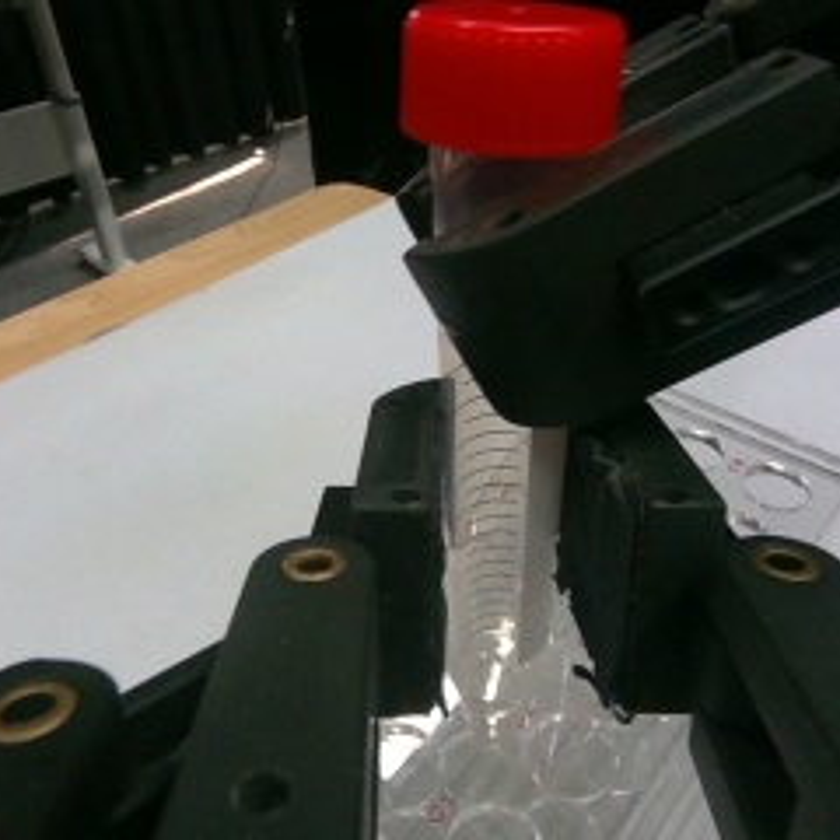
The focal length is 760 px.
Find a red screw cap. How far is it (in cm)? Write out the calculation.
Position in the image: (512, 64)
Endpoints: (404, 80), (621, 80)
Size in the image = 621 - 404 = 217 px
True size ≈ 2.0 cm
Distance from the camera = focal length · true size / size in the image = 760 · 2.0 / 217 = 7.0 cm
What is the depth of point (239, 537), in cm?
28.7
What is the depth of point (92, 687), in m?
0.06
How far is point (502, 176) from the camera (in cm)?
7.4
